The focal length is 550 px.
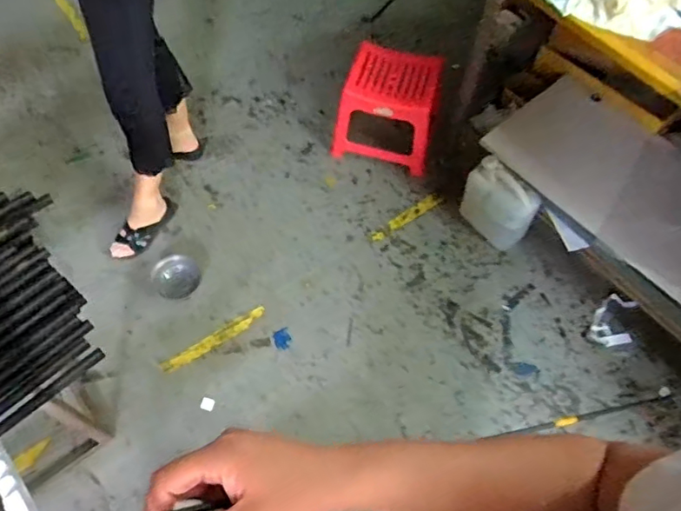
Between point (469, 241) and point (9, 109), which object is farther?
point (9, 109)

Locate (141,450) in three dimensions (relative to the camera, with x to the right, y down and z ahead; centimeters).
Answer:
(-48.6, 47.6, 135.5)

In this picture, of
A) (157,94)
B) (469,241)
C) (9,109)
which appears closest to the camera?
(157,94)

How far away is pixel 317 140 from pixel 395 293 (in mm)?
563

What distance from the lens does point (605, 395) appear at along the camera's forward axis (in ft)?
4.53

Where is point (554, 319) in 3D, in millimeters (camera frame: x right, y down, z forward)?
(581, 173, 1496)

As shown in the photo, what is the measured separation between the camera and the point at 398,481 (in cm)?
34.9

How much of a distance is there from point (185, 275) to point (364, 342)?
516 mm

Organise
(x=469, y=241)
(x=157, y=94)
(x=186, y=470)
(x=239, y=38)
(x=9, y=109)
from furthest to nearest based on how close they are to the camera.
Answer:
(x=239, y=38), (x=9, y=109), (x=469, y=241), (x=157, y=94), (x=186, y=470)

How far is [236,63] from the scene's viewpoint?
6.288 feet

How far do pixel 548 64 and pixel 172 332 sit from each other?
1.24 metres

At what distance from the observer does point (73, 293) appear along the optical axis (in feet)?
3.01

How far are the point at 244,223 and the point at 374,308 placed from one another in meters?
0.46

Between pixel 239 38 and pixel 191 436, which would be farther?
pixel 239 38

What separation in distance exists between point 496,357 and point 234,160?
0.97 metres

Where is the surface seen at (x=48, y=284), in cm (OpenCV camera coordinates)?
(-47.8, 4.8, 90.9)

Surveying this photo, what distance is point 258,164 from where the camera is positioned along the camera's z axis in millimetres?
1733

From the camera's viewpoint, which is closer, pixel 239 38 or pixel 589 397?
pixel 589 397

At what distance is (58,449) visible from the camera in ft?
4.59

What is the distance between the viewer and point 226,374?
144.3cm

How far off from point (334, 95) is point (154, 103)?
25.60 inches

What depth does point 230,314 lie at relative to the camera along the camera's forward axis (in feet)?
4.97

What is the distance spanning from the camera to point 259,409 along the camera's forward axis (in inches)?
55.78
